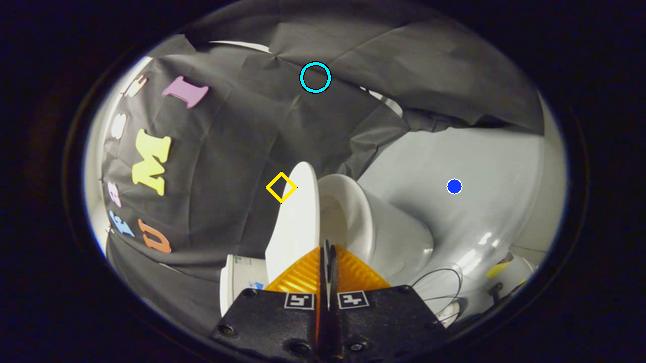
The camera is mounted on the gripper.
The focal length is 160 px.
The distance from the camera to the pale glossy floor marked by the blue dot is 463 mm.
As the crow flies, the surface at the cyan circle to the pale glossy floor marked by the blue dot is 841 mm.
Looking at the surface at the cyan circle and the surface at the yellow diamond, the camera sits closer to the surface at the cyan circle.
